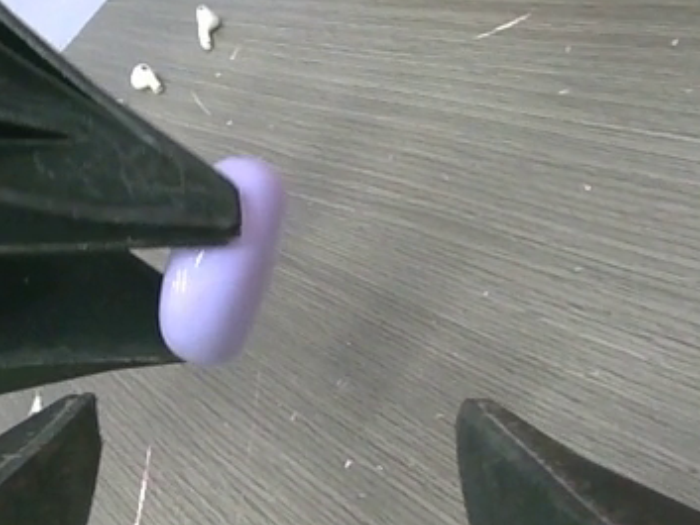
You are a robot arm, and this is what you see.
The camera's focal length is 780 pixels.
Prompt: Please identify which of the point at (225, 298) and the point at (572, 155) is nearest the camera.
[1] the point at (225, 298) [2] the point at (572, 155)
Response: 1

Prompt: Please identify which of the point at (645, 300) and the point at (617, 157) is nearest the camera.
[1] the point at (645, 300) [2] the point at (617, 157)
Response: 1

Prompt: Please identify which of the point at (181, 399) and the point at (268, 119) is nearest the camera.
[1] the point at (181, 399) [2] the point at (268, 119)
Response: 1

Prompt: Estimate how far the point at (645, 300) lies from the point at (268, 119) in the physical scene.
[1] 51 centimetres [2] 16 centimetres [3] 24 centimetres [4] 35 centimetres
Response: 3

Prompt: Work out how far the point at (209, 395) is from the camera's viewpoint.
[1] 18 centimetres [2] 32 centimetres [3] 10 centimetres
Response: 2

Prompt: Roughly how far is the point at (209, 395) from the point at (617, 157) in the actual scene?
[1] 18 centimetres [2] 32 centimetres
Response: 1

